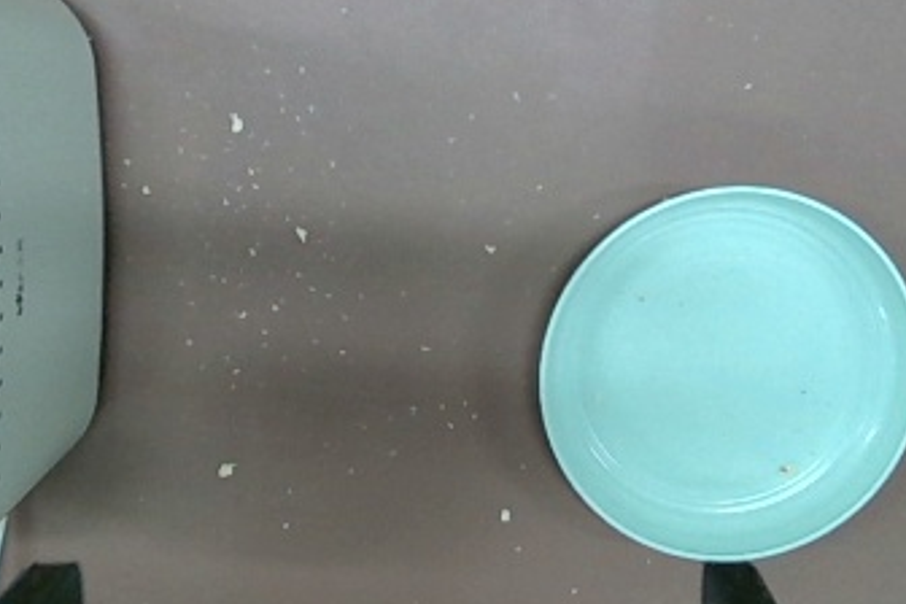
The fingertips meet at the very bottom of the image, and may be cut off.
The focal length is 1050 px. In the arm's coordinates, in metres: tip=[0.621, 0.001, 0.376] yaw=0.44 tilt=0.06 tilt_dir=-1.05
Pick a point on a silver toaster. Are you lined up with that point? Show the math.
Silver toaster: pixel (9, 233)
Where the gripper would land: (439, 202)
Gap right in the image ~ -0.165 m
Gap up in the image ~ 0.013 m (as if seen from straight overhead; perspective puts the point's pixel below the landing spot)
Image right, in the arm's axes = (cos(yaw), sin(yaw)) = (cos(0.44), sin(0.44)) = (0.905, 0.426)
Image up, in the arm's axes = (-sin(yaw), cos(yaw)) = (-0.426, 0.905)
Move = gap right * image right + gap up * image up = -0.165 * (0.905, 0.426) + 0.013 * (-0.426, 0.905) = (-0.155, -0.059) m
New position = tip + move = (0.621, 0.001) + (-0.155, -0.059) = (0.466, -0.058) m
Length of the move = sqrt((-0.155)**2 + (-0.059)**2) = 0.166 m
Lined up (within 0.02 m)? 0.166 >= 0.02, so no
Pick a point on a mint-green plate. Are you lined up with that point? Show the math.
Mint-green plate: pixel (729, 376)
Where the gripper would land: (439, 202)
Gap right in the image ~ 0.151 m
Gap up in the image ~ -0.095 m
Image right, in the arm's axes = (cos(yaw), sin(yaw)) = (cos(0.44), sin(0.44)) = (0.905, 0.426)
Image up, in the arm's axes = (-sin(yaw), cos(yaw)) = (-0.426, 0.905)
Move = gap right * image right + gap up * image up = 0.151 * (0.905, 0.426) + (-0.095) * (-0.426, 0.905) = (0.177, -0.022) m
New position = tip + move = (0.621, 0.001) + (0.177, -0.022) = (0.798, -0.021) m
Length of the move = sqrt(0.177**2 + (-0.022)**2) = 0.178 m
Lined up (within 0.02 m)? 0.178 >= 0.02, so no
